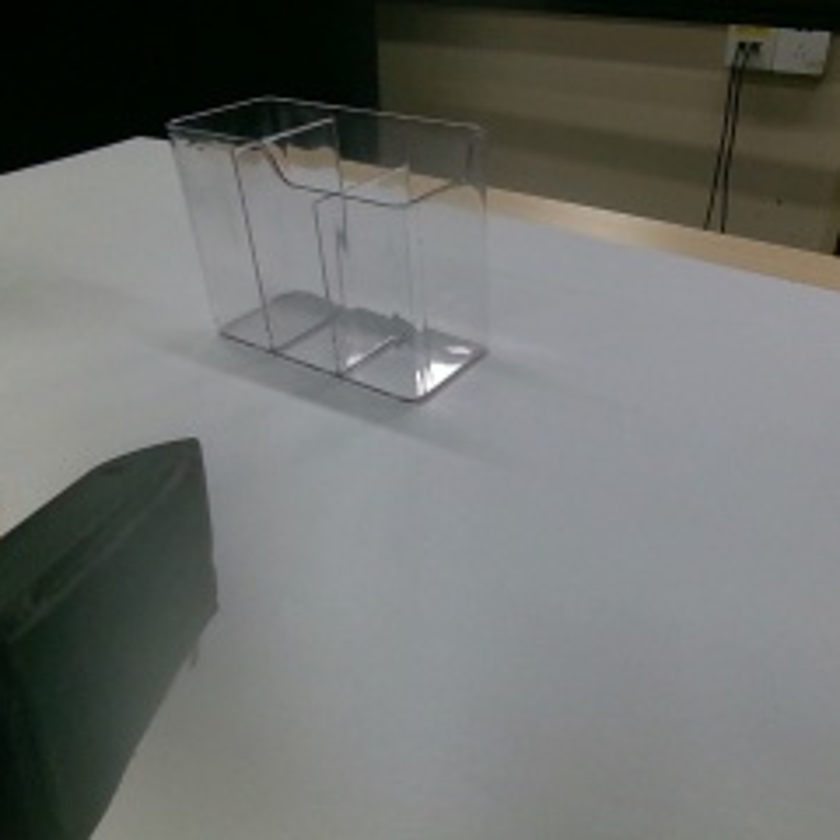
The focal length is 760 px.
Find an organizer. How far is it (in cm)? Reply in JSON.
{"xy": [327, 295], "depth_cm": 31.1}
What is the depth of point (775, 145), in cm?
140.7
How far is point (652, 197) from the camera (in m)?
1.57
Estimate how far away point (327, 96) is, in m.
1.37
